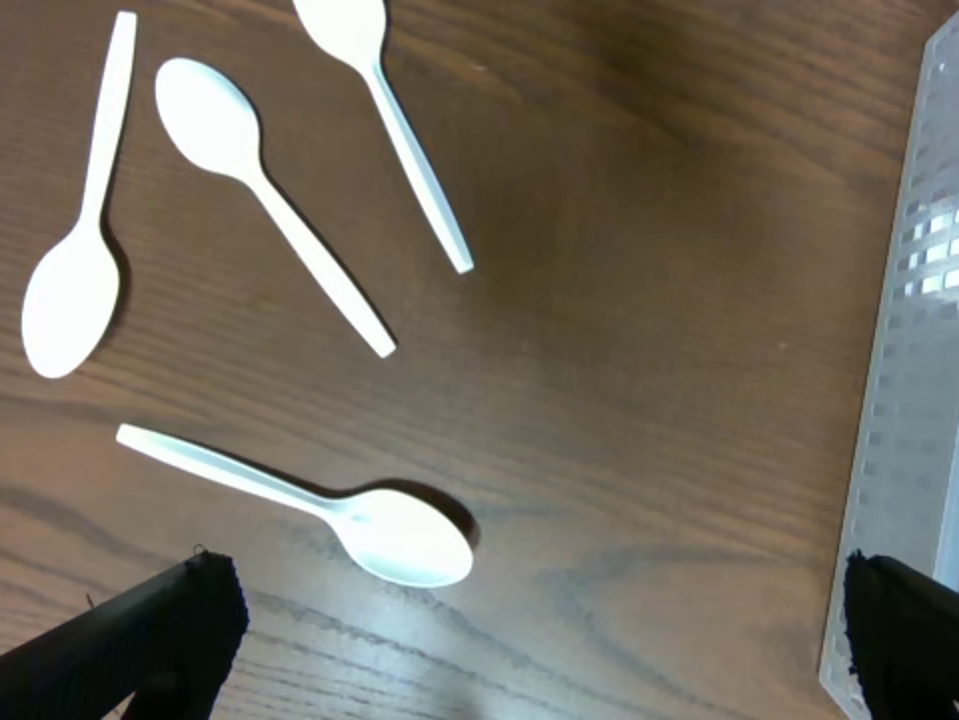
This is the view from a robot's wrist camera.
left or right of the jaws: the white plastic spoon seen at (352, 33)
left
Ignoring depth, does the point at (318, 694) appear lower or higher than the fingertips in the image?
In the image, the point at (318, 694) appears lower than the fingertips.
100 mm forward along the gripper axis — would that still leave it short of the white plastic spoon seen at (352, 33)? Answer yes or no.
Yes
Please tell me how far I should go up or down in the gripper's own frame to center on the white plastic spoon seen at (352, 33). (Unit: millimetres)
That's 77 mm up, gripper frame.
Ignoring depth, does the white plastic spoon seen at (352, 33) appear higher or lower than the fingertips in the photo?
The white plastic spoon seen at (352, 33) is higher in the photo.
